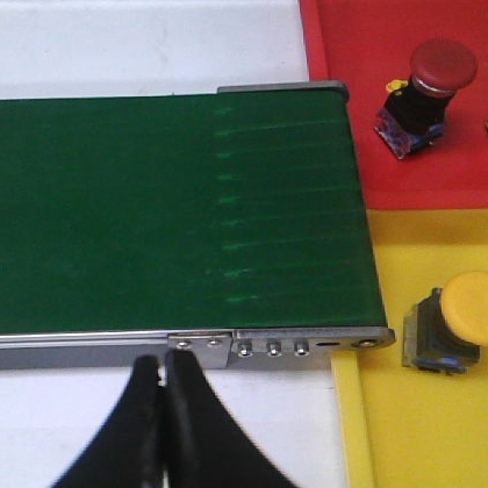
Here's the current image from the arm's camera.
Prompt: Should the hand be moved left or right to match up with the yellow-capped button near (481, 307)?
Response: Pretty sure it's right.

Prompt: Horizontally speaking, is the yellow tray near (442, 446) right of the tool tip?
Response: yes

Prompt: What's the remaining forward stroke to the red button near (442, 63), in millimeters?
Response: About 260 millimeters.

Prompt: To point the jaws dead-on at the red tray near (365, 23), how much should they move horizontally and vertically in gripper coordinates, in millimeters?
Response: In gripper coordinates, pointing the fingers straight at the red tray near (365, 23) calls for a shift of 157 millimeters to the right and 73 millimeters up.

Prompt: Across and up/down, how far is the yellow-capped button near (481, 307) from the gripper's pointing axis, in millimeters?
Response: Move the gripper 150 millimeters to the right and 56 millimeters down.

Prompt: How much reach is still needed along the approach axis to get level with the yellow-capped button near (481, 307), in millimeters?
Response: Still 152 millimeters.

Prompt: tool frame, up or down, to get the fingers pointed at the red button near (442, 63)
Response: In the end effector's frame, the vertical direction toward the red button near (442, 63) is up.

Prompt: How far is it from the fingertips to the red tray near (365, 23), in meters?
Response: About 0.430 meters.

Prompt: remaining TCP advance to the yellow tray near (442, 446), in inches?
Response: That'd be 6.5 inches.

